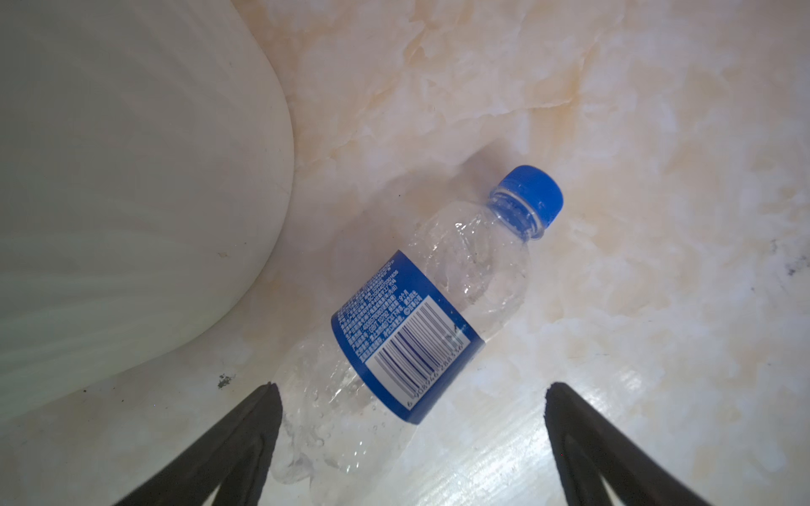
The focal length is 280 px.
The blue cap located at [527, 192] lands on which side, right or left, if the image is flipped top-to-bottom?
Answer:
right
Would cropping away the left half of this picture keep the blue cap located at [527, 192] in view?
Answer:
yes
